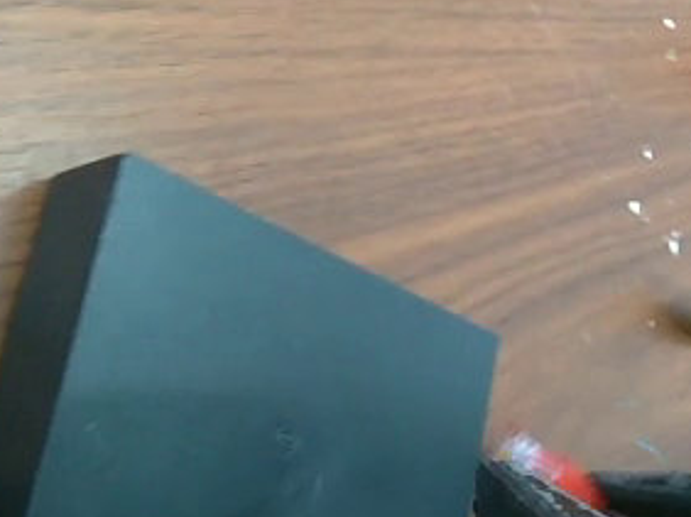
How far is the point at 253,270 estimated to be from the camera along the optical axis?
164 mm

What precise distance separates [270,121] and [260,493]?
0.265 feet

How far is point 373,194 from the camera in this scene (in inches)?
8.77

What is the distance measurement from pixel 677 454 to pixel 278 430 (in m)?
0.189

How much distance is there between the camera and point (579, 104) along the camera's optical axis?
286mm

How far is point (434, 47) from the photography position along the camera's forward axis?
24.2 cm

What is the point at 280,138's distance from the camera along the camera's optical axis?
0.671 feet

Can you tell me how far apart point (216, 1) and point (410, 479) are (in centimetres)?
10.3

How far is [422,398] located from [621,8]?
17.0cm

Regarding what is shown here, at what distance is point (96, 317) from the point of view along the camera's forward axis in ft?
0.464

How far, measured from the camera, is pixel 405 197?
0.230 metres

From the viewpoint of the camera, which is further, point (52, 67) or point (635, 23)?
point (635, 23)

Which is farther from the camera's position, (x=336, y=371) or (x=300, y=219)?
(x=300, y=219)

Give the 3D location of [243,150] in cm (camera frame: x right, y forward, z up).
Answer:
(-2.1, 19.7, 2.2)

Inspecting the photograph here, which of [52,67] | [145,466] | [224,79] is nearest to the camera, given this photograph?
[145,466]

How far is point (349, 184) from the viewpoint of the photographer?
0.218 meters

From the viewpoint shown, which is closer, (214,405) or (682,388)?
(214,405)

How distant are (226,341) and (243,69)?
0.066 metres

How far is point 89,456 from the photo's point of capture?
13.9 centimetres

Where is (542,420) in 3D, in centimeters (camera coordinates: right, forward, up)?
(5.3, 26.1, -4.4)

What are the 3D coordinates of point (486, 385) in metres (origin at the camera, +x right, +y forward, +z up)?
(0.029, 0.206, -0.027)

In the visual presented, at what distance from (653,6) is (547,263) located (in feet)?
0.349

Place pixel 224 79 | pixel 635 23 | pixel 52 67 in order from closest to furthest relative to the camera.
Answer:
pixel 52 67 → pixel 224 79 → pixel 635 23
